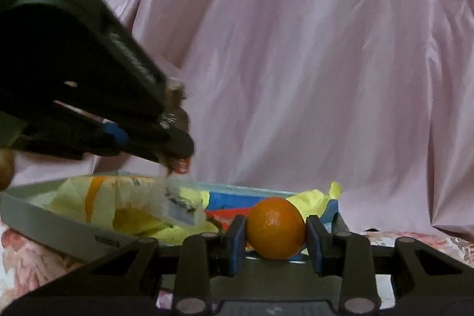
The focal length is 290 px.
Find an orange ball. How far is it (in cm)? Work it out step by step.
Position in the image: (274, 224)
Edge pixels: (275, 197), (275, 259)
Size in the image = 259 - 197 = 62 px
Physical size ≈ 3.0 cm
Distance = focal length × physical size / size in the image = 290 × 3.0 / 62 = 14.0 cm
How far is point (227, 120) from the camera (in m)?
0.473
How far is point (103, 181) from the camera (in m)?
0.203
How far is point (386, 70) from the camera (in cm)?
45.0
